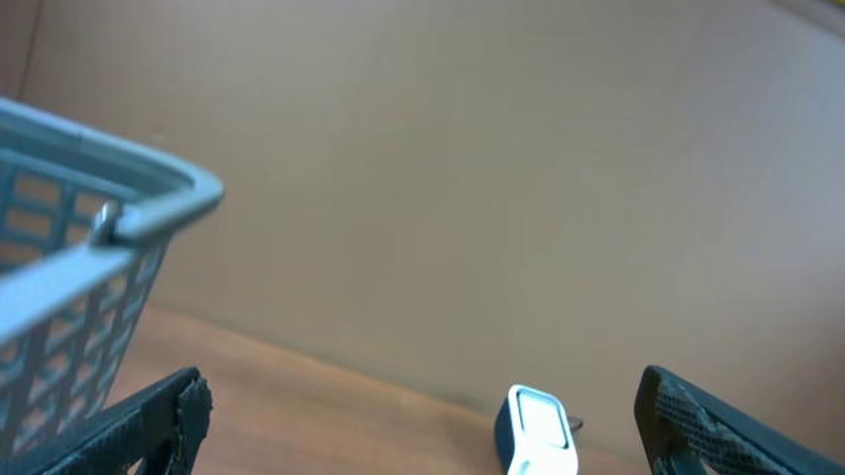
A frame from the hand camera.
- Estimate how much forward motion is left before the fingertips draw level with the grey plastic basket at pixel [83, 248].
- 5.5 centimetres
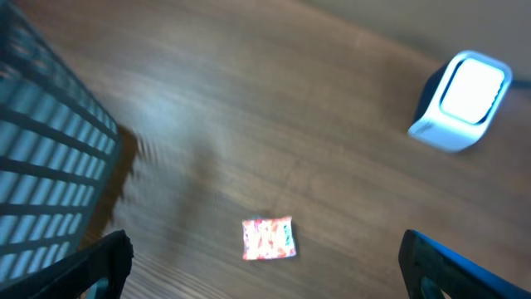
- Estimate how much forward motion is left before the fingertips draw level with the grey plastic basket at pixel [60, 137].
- 17.1 centimetres
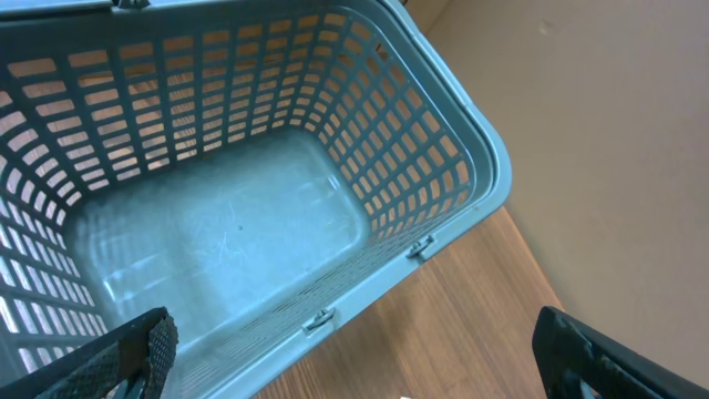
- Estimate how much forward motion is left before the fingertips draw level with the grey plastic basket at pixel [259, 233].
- 35.5 centimetres
